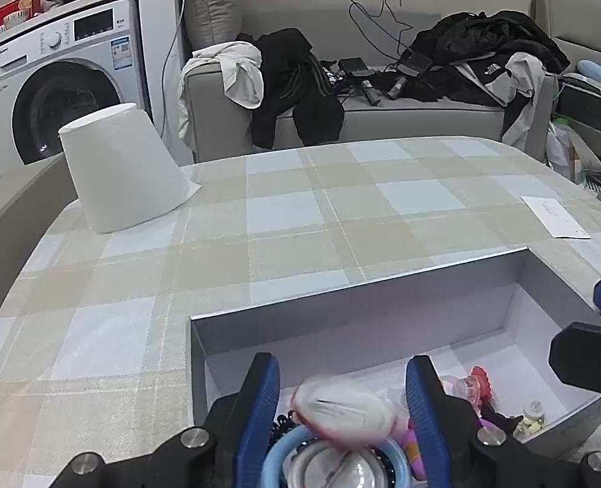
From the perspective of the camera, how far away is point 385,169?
452 mm

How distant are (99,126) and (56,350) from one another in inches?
8.48

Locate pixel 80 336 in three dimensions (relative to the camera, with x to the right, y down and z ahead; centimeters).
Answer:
(-16.6, 6.4, 24.3)

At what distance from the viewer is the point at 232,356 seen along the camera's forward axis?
0.572 ft

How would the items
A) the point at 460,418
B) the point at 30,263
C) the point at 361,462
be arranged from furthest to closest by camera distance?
the point at 30,263, the point at 361,462, the point at 460,418

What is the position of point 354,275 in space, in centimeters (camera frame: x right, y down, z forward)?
(4.0, 2.3, 27.9)

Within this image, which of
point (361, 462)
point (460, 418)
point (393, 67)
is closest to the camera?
point (460, 418)

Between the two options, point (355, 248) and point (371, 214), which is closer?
point (355, 248)

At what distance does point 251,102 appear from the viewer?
1.051 meters

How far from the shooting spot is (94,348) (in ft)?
0.761

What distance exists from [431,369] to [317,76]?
1.304 metres

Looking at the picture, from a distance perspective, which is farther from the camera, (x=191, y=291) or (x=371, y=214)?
(x=371, y=214)

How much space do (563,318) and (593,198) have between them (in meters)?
0.333

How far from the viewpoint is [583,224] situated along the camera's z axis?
321 mm

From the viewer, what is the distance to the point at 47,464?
152 mm

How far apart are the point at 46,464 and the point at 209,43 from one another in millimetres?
1394

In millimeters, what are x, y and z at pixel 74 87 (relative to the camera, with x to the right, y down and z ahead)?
(-783, -545, 1051)

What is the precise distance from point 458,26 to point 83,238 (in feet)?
4.872

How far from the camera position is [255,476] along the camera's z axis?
0.076 metres

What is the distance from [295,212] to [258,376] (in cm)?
27.7

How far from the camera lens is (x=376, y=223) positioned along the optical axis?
343mm

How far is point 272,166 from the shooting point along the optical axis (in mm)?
482

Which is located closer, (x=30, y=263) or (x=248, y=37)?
(x=30, y=263)
